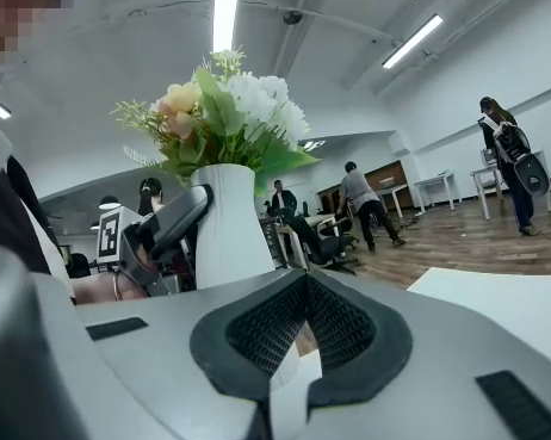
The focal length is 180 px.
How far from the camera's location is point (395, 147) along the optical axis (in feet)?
10.856

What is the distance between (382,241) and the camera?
2748 mm

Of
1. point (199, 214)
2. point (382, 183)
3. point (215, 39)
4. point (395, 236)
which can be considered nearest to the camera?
point (199, 214)

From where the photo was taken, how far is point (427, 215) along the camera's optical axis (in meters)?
2.885

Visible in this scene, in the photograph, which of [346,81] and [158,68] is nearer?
[158,68]

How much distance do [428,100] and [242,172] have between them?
431.1 centimetres

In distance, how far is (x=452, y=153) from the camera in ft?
7.586

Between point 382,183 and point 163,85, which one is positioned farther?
point 382,183

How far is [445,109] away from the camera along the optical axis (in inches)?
80.66

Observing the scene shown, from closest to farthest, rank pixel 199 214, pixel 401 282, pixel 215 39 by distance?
pixel 199 214 < pixel 215 39 < pixel 401 282

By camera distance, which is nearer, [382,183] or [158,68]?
[158,68]

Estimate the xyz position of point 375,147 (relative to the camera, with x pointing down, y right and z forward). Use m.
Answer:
(-1.805, 2.538, 3.858)

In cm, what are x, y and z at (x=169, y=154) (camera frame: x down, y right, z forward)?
(-7.2, -12.8, 19.3)

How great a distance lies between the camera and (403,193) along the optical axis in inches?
144.01

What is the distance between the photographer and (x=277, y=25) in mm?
1401

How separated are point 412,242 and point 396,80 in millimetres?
3342

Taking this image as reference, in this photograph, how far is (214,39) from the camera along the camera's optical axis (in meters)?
1.109

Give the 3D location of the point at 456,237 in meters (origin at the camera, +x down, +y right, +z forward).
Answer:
(0.361, 2.302, 1.675)

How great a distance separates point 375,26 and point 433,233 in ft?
10.571

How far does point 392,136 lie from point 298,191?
9.187 ft

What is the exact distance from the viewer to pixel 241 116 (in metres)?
0.161

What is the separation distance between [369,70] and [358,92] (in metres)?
0.557

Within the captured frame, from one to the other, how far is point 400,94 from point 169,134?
180.92 inches
